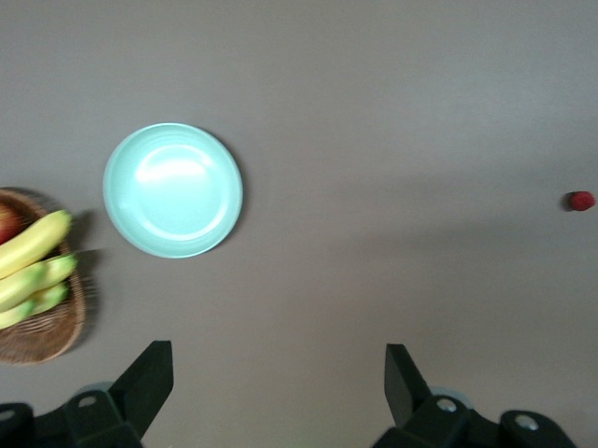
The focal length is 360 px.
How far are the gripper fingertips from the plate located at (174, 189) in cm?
44.2
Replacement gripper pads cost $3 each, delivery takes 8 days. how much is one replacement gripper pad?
$3
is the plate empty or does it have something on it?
empty
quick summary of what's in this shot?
A turquoise plate, a woven basket with bananas and a red fruit, and a small red object on a grey surface, with black gripper parts at the bottom edge.
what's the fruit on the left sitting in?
a brown woven basket
